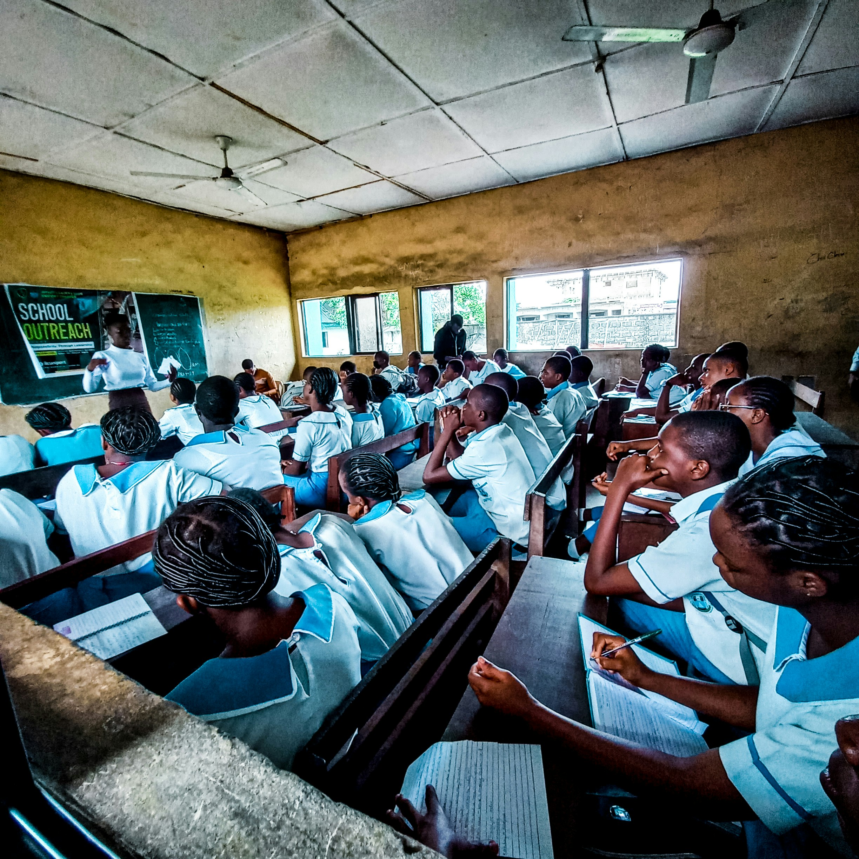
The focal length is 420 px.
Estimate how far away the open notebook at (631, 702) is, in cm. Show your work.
Edges: (579, 616), (704, 750)
Real size ≈ 40.0 cm
Size in pixels = √((704 − 579)² + (750 − 616)²) = 183 px
Depth = focal length × real size / size in pixels = 420 × 40.0 / 183 = 91.8 cm
